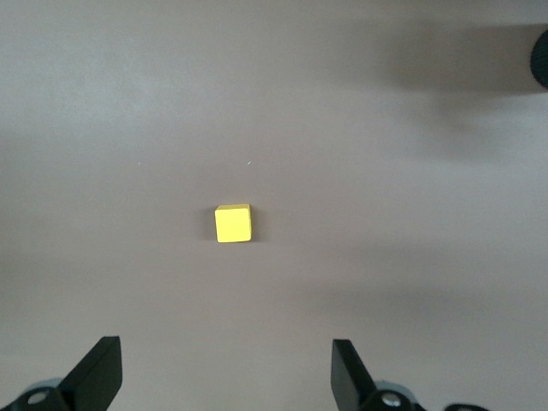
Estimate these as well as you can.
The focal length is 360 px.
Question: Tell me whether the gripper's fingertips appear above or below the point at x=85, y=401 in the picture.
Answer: Above.

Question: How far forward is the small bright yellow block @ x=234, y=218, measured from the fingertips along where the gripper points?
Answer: Approximately 36.1 centimetres.

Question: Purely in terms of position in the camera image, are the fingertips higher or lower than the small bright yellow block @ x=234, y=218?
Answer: Lower.

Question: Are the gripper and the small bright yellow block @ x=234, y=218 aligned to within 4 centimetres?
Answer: yes

